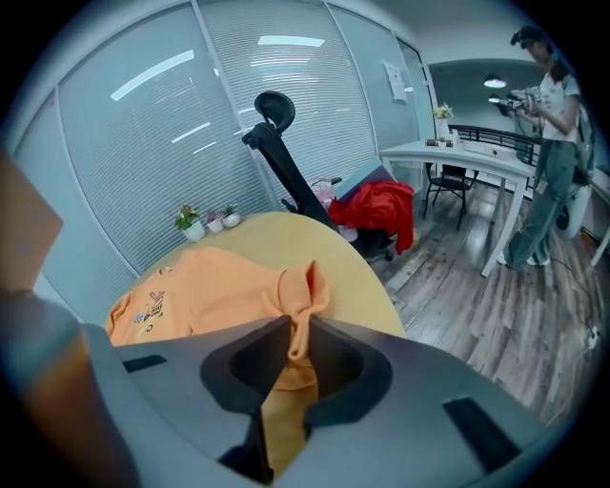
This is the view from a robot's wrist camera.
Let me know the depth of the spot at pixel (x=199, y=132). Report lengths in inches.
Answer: About 22.4 inches.
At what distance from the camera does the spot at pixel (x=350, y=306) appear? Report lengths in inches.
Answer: About 5.3 inches.
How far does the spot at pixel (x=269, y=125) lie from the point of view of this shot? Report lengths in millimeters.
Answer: The spot at pixel (x=269, y=125) sits about 326 millimeters away.
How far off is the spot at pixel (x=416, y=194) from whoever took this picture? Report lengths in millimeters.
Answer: It's 1686 millimeters away.
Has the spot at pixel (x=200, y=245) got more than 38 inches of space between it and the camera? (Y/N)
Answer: N.
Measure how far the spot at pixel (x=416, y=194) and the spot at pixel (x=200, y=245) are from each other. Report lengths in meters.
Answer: I get 2.471 meters.
